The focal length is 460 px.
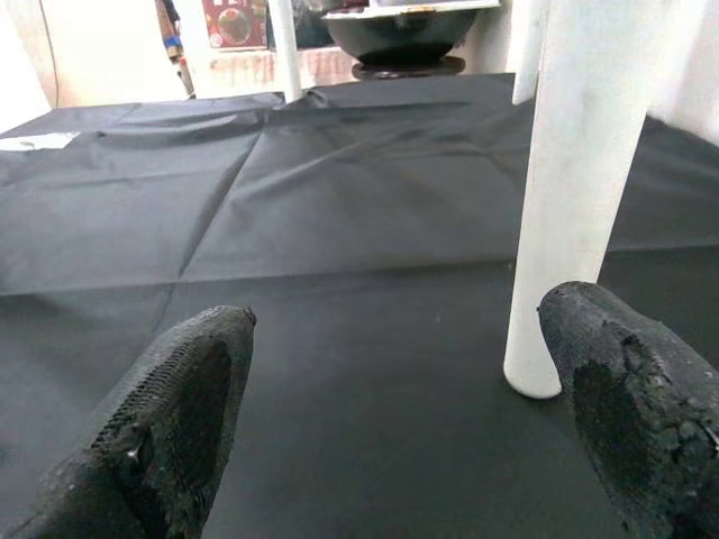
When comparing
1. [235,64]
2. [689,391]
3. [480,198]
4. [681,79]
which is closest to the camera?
[689,391]

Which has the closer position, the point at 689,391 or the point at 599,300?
the point at 689,391

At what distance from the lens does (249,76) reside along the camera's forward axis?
133.4 cm

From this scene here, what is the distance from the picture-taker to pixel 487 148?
0.43 metres

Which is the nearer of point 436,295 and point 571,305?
point 571,305

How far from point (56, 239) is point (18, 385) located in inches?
5.96

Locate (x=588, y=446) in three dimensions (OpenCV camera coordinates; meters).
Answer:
(0.040, 0.032, 0.079)

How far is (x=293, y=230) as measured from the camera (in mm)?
306

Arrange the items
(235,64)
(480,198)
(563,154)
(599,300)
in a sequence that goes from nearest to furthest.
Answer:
(599,300) < (563,154) < (480,198) < (235,64)

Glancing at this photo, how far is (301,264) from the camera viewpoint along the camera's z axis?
270 mm

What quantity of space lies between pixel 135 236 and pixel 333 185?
5.93 inches

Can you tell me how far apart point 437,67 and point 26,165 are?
0.86m

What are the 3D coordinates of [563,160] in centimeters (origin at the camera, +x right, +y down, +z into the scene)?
(6.6, -3.4, 14.8)

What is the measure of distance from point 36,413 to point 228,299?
9.4 cm

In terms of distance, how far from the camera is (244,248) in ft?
0.94

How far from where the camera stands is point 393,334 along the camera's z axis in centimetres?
21.1

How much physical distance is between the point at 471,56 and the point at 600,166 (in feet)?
3.81

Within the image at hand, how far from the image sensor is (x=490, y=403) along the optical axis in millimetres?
175

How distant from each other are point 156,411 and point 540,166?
0.456 ft

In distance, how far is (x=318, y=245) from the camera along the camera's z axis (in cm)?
28.8

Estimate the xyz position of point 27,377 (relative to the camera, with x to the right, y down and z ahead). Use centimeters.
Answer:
(-14.8, 5.0, 20.3)

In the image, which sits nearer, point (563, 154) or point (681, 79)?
point (563, 154)

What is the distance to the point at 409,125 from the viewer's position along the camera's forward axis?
0.51 m
